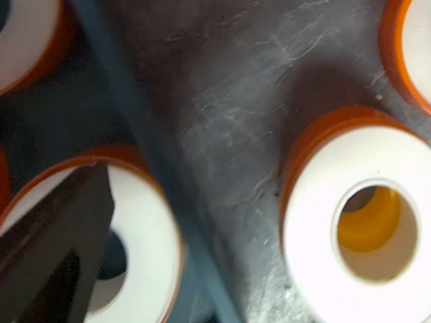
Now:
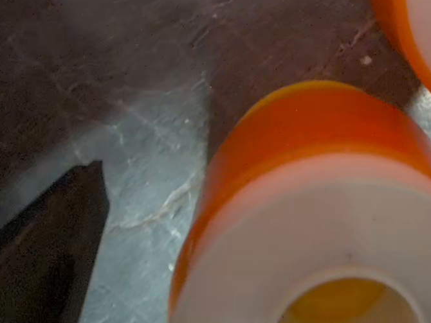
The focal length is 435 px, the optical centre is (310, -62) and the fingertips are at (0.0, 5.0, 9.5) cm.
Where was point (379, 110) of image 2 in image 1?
[389, 117]
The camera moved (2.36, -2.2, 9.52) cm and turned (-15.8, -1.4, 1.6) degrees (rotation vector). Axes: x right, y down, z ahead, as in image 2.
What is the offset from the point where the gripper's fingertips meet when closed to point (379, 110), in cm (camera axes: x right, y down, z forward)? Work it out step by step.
Same point in image 1: (389, 117)
Lens distortion: small
Without the rotation = (389, 117) rotated by (15.8, 1.4, -1.6) degrees = (397, -14)
Parallax in y = -14 - 110 = -124 px
Pixels from centre = -14 - (-62) = 48 px
Depth = (focal length * move down - pixels from centre * move ahead) / parallax = (435 * (-2.2) - 48 * 9.52) / (-124) = (-957 - 456.96) / (-124) = -1413.96 / (-124) = 11.4 cm
Right of the camera ≈ 1.8 cm
Down from the camera ≈ 4.2 cm
Offset = (right, down, depth) - fingertips = (1.8, 4.2, 11.4) - (0.0, 5.0, 9.5) = (1.8, -0.8, 1.9) cm
Is that point where the fingertips would close? no
